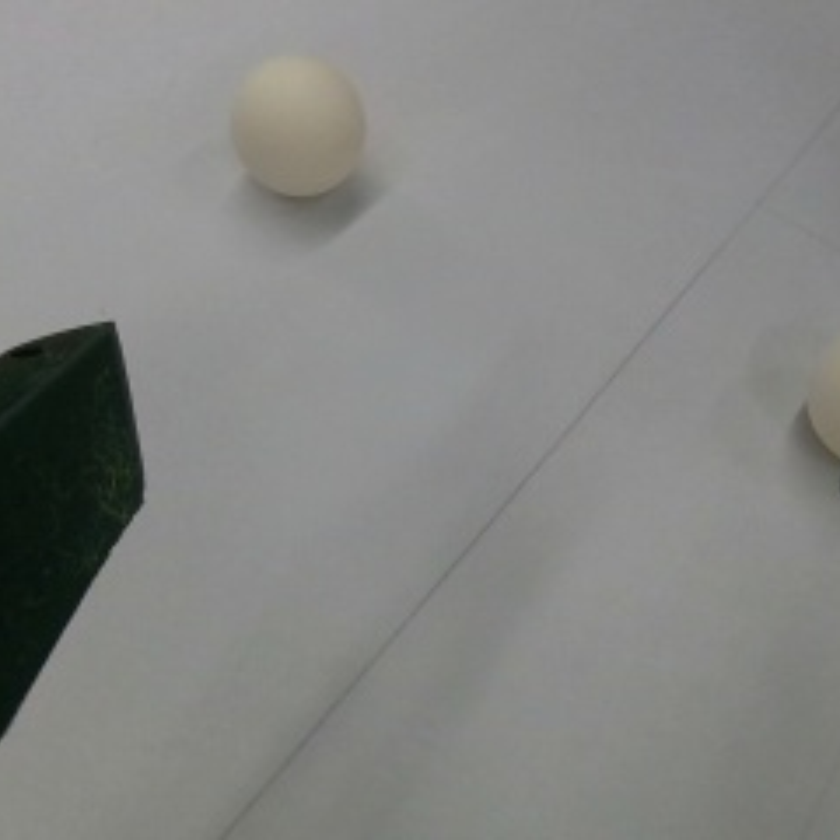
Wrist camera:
the smooth cream ball at (299, 106) physical width (m): 0.037
true distance the smooth cream ball at (299, 106) to the white ball at (838, 383) (m): 0.159
